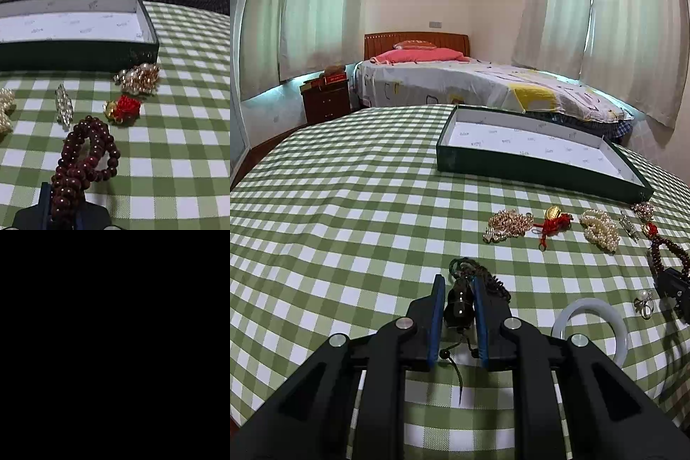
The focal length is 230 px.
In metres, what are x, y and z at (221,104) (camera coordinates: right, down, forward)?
(0.103, -0.012, 0.204)

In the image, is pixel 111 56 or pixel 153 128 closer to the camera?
pixel 153 128

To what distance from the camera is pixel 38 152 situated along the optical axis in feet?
0.490

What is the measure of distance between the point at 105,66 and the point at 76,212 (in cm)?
16.1

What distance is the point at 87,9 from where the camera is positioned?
0.373m

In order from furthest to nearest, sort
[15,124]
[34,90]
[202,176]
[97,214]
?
1. [34,90]
2. [15,124]
3. [202,176]
4. [97,214]

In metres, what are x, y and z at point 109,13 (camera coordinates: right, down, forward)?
(-0.002, -0.173, 0.368)

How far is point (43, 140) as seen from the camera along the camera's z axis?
158mm

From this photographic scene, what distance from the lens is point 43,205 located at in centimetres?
8.6

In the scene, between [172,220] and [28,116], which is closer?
[172,220]

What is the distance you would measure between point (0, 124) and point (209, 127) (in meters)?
0.164

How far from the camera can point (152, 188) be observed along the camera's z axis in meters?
0.135

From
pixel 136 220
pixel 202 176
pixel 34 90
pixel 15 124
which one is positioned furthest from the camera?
pixel 34 90

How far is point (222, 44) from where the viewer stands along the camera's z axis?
316mm

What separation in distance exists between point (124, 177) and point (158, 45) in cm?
12.7

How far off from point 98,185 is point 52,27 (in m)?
0.267

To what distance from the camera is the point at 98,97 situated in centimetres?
19.8

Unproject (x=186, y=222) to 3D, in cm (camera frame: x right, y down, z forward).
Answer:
(4.5, 6.0, 11.9)

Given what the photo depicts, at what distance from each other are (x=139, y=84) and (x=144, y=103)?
0.016m

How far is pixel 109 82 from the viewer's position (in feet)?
0.708

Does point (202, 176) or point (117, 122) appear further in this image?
point (117, 122)

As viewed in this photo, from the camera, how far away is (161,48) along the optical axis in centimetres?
28.0

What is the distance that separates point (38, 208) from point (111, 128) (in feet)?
0.312
